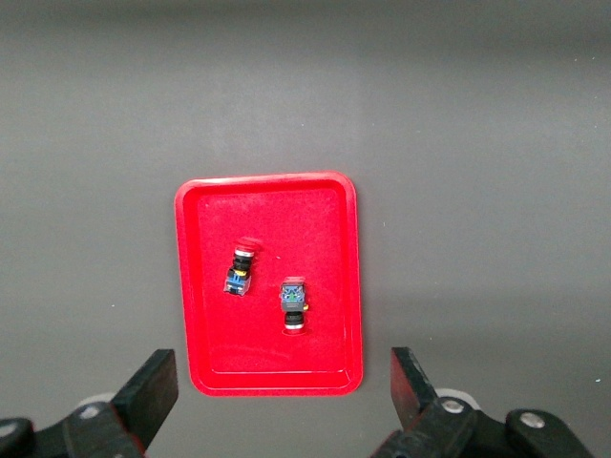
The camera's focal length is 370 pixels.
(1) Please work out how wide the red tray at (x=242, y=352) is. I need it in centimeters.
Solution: approx. 26.8 cm
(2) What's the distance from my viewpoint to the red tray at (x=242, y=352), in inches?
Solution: approx. 23.2 in
